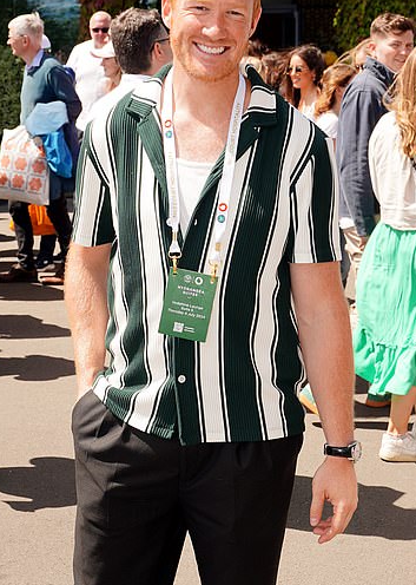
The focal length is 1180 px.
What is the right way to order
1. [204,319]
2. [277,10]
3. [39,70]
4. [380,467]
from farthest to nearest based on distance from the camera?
[277,10]
[39,70]
[380,467]
[204,319]

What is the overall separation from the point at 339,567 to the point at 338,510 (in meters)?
1.96

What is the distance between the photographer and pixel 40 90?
10.1 meters

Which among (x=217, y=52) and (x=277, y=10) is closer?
(x=217, y=52)

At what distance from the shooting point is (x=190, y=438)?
2.59 m

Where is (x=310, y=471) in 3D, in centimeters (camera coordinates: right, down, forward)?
(51, 89, 585)

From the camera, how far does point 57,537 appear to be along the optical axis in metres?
4.95

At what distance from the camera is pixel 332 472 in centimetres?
276

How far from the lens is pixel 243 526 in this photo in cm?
265

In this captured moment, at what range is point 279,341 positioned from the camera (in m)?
2.68

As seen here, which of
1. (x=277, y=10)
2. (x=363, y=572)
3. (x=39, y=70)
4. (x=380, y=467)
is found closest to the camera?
(x=363, y=572)

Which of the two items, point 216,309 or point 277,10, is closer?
point 216,309

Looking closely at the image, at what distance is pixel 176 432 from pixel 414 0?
14.9m

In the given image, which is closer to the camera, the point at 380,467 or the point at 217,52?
the point at 217,52

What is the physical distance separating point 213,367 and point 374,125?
14.0 feet

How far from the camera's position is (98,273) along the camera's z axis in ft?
9.35

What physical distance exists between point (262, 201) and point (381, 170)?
3.59 metres

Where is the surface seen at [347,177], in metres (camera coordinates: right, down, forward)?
(0.79, -0.65, 6.76)

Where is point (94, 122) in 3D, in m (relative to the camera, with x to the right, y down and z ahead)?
(-0.26, -0.39, 2.77)

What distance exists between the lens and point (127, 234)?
2647mm

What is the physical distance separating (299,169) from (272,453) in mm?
635

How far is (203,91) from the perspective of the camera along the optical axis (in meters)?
2.62

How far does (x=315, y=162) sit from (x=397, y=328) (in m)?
3.45
